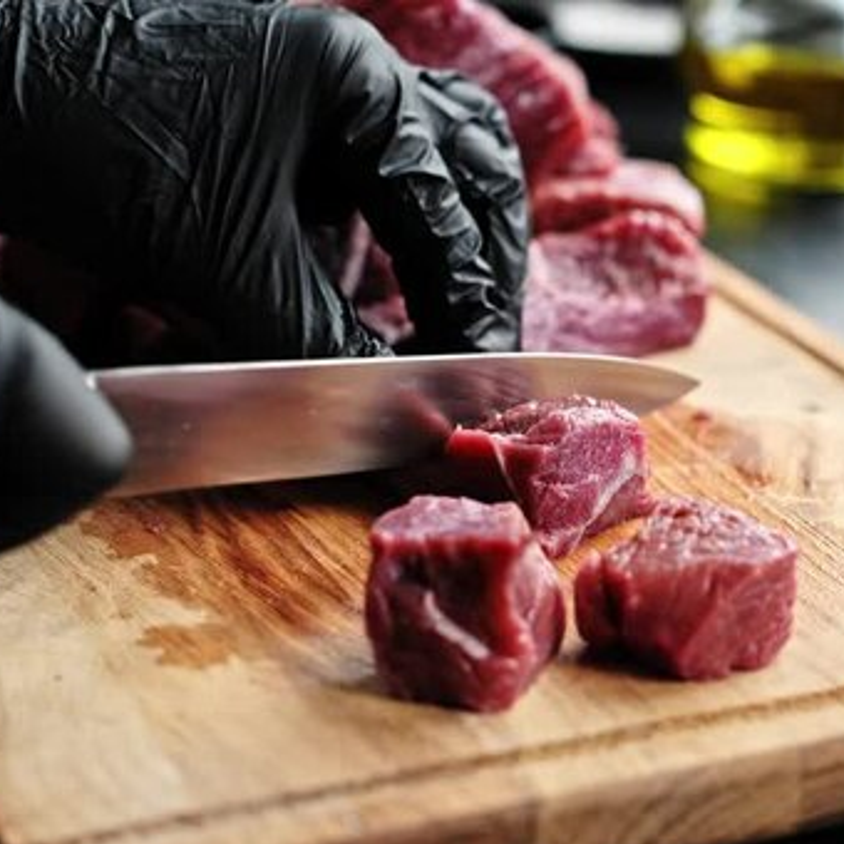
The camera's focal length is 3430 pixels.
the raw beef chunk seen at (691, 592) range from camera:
768 mm.
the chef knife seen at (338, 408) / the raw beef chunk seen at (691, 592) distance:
123 mm.
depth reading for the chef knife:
845 mm.
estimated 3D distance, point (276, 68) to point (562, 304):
125 mm.
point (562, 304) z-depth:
957 mm.
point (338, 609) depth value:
805 mm.
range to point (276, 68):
870 mm.
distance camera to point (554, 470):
831 mm.
